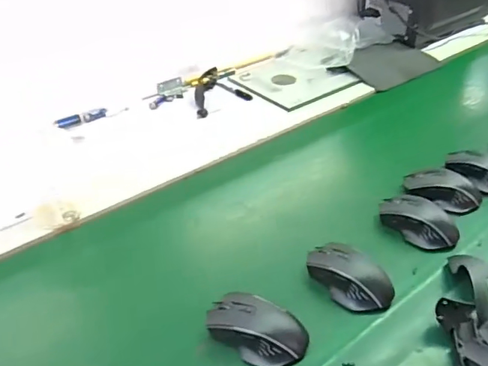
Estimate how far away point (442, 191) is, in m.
0.713
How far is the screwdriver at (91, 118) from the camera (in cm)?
92.4
